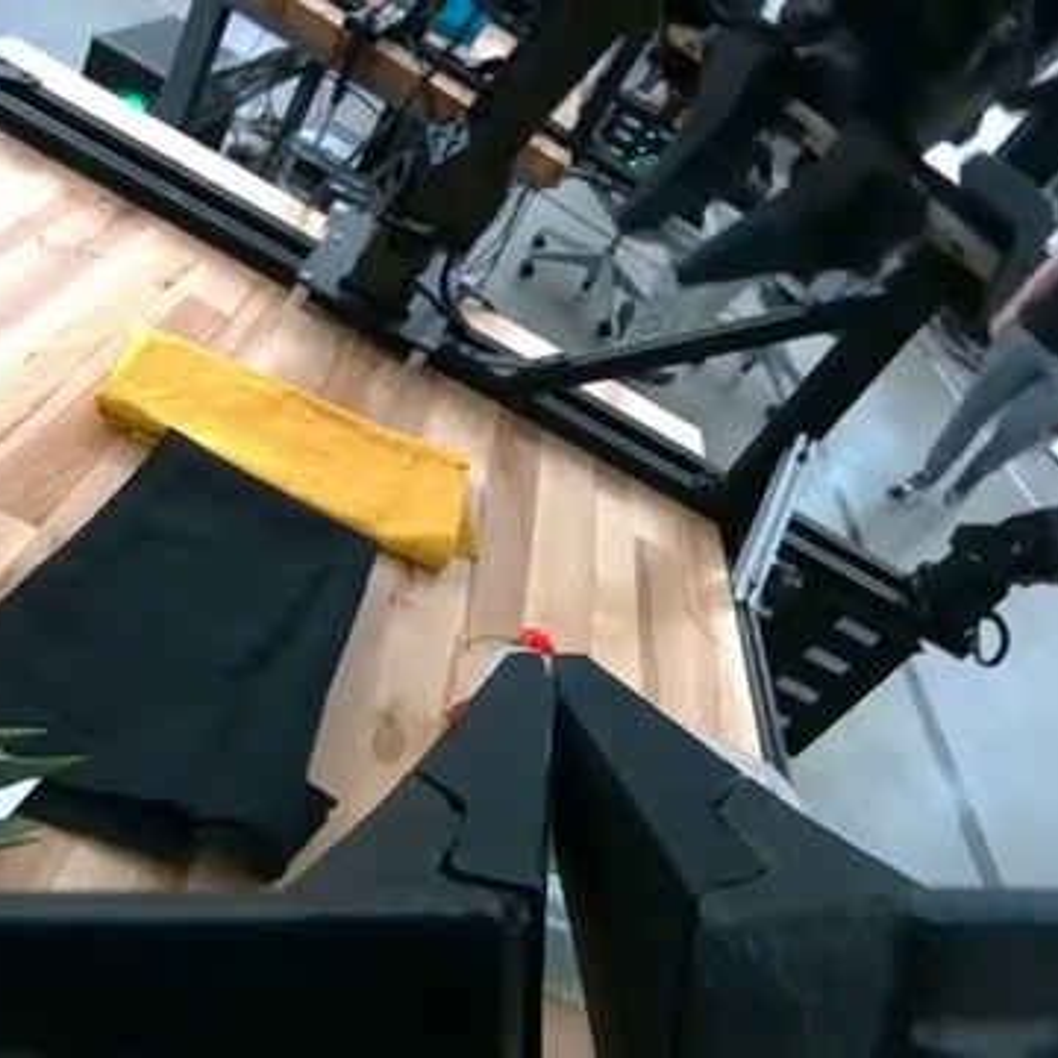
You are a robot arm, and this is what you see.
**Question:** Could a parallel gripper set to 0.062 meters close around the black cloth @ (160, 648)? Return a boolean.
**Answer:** False

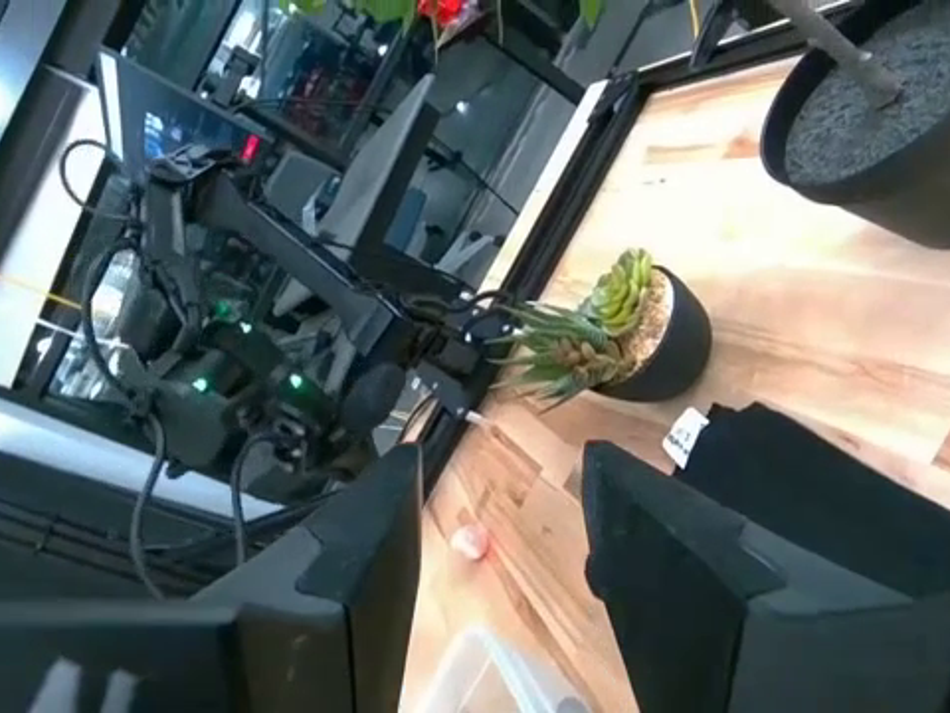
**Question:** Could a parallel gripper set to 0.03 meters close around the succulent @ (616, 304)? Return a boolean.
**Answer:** False

